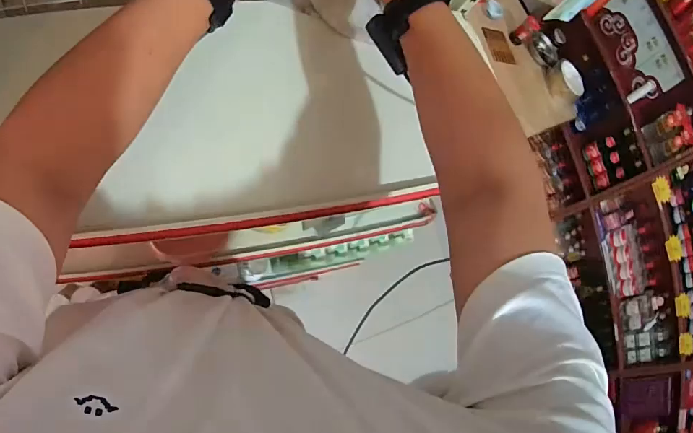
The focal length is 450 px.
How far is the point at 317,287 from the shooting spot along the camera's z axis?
1.612 m

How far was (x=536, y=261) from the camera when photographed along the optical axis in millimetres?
298

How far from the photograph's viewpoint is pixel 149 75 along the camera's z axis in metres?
0.285

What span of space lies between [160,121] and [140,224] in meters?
0.116

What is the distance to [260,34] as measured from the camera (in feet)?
1.675

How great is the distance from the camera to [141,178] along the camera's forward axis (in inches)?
16.62

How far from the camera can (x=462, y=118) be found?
1.157ft

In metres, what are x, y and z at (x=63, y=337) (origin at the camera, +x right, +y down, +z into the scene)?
(-0.181, 0.090, 0.247)

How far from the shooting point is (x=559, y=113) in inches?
68.90

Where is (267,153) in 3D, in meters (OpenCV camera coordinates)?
(-0.088, -0.070, 0.484)

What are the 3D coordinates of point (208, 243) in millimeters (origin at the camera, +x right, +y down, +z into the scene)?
(-274, 58, 865)

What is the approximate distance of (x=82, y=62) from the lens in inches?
9.63

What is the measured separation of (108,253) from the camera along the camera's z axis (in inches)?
22.98
